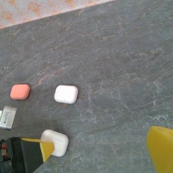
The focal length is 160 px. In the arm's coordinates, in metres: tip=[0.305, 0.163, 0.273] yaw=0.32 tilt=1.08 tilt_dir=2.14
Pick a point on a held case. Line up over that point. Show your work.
Held case: pixel (56, 140)
Spot straight below the gripper: (125, 162)
Gap right in the image ≈ -0.123 m
Gap up in the image ≈ 0.040 m
Image right, in the arm's axes = (cos(yaw), sin(yaw)) = (cos(0.32), sin(0.32)) = (0.949, 0.315)
Image up, in the arm's axes = (-sin(yaw), cos(yaw)) = (-0.315, 0.949)
Move = gap right · image right + gap up · image up = -0.123 · (0.949, 0.315) + 0.040 · (-0.315, 0.949) = (-0.129, -0.001) m
New position = tip + move = (0.305, 0.163) + (-0.129, -0.001) = (0.176, 0.162) m
Length of the move = √((-0.129)² + (-0.001)²) = 0.129 m
Already lined up (within 0.02 m)? 0.129 ≥ 0.02, so no
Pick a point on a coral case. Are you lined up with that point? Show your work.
Coral case: pixel (20, 92)
Spot straight below the gripper: (125, 162)
Gap right in the image ≈ -0.249 m
Gap up in the image ≈ 0.180 m
Image right, in the arm's axes = (cos(yaw), sin(yaw)) = (cos(0.32), sin(0.32)) = (0.949, 0.315)
Image up, in the arm's axes = (-sin(yaw), cos(yaw)) = (-0.315, 0.949)
Move = gap right · image right + gap up · image up = -0.249 · (0.949, 0.315) + 0.180 · (-0.315, 0.949) = (-0.293, 0.092) m
New position = tip + move = (0.305, 0.163) + (-0.293, 0.092) = (0.012, 0.255) m
Length of the move = √((-0.293)² + 0.092²) = 0.307 m
Lined up (within 0.02 m)? 0.307 ≥ 0.02, so no
